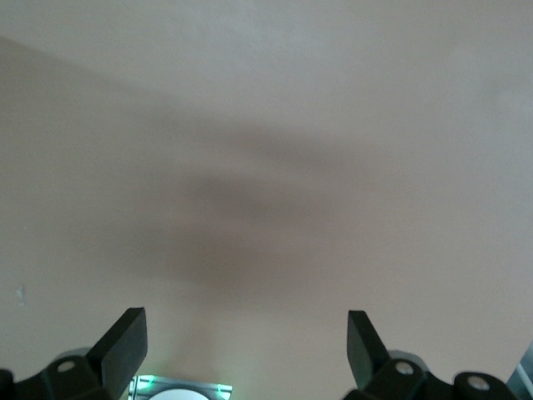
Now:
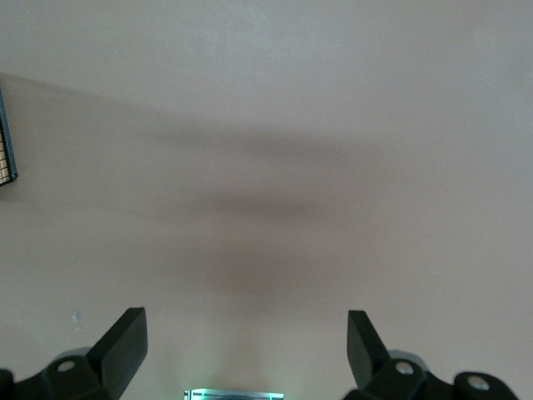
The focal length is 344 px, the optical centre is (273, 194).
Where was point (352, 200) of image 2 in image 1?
[320, 200]
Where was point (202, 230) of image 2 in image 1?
[165, 214]
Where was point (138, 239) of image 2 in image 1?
[97, 217]
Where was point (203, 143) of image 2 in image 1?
[174, 125]
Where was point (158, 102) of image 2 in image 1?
[131, 77]
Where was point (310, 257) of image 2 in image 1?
[272, 253]
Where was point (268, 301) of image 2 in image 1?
[226, 292]
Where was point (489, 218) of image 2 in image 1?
[448, 231]
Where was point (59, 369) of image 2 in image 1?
on the gripper
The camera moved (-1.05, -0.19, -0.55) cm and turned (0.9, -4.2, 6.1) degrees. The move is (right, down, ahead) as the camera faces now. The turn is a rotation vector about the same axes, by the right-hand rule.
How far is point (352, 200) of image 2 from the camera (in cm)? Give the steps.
Same point in image 1: (320, 200)
Lens distortion: small
With the camera's turn undone = (320, 200) rotated by (-0.9, 4.2, -6.1) degrees = (347, 199)
Shift in x = 347 - 352 = -5 px, too small to triangulate
Depth ~ 55.4 cm
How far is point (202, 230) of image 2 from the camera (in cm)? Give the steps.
Same point in image 1: (165, 214)
Lens distortion: small
With the camera's turn undone = (165, 214) rotated by (-0.9, 4.2, -6.1) degrees = (195, 229)
Shift in x = 195 - 202 = -7 px, too small to triangulate
Depth ~ 56.0 cm
